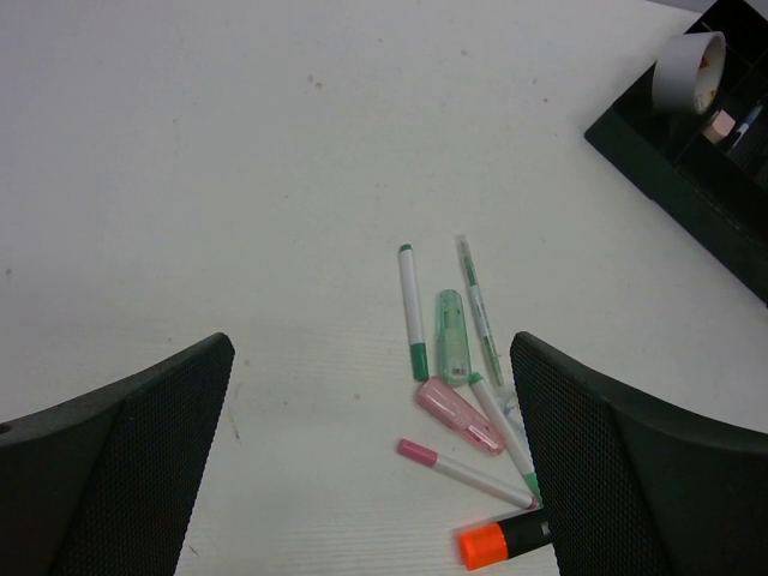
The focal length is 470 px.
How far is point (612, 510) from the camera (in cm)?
8.1
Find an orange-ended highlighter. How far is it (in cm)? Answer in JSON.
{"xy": [519, 534], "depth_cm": 35.9}
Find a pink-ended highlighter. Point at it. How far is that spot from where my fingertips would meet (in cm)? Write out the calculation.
Where the fingertips would meet: pixel (365, 369), depth: about 14.8 cm
Pink-ended highlighter: pixel (438, 399), depth: about 38.4 cm
Forward = object depth - fingertip depth = 38.4 - 14.8 = 23.6 cm
Right of the fingertips: about 4.7 cm
Down from the fingertips: about 6.4 cm
Total distance = sqrt(forward^2 + right^2 + down^2) = sqrt(23.6^2 + 4.7^2 + 6.4^2) = 24.9 cm
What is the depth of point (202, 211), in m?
0.40
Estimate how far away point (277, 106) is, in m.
0.45
